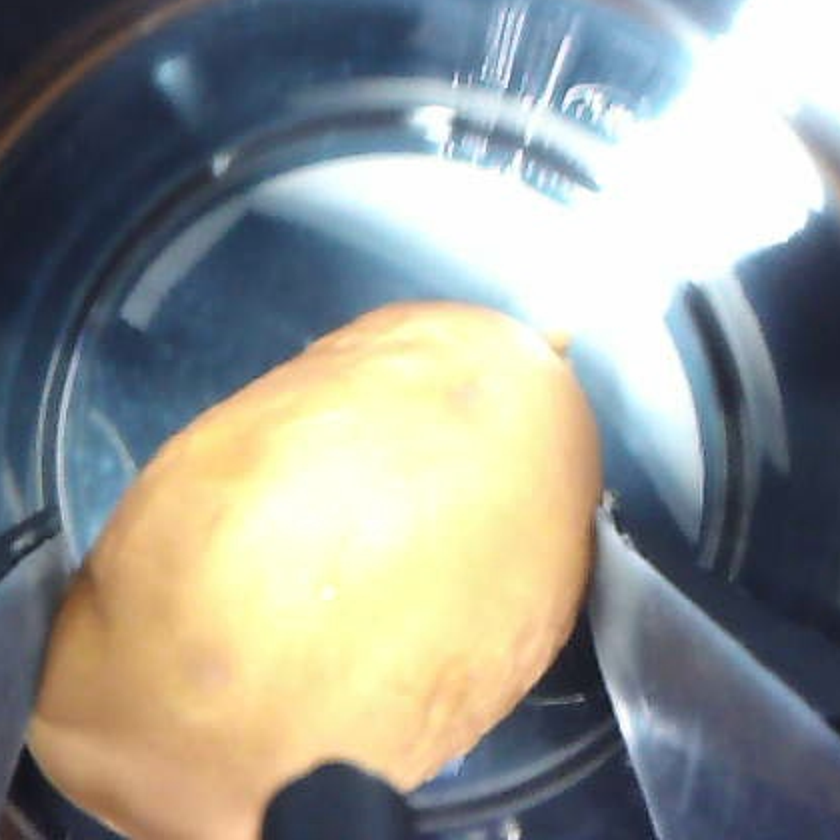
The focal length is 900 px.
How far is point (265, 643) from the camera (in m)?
0.101
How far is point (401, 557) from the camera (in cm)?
10.4
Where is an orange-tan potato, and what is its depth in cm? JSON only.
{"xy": [351, 499], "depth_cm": 10.5}
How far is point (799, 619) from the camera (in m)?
0.141
